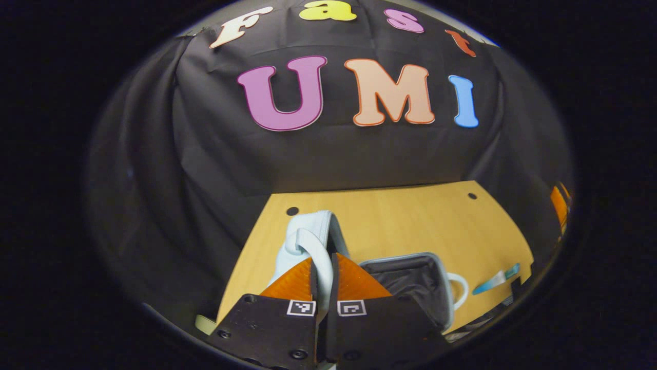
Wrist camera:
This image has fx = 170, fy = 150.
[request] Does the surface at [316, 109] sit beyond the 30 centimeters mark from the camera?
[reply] yes
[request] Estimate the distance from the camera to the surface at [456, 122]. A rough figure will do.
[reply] I'd estimate 47 centimeters.
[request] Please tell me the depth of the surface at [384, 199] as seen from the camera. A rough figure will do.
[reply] Close to 63 centimeters.
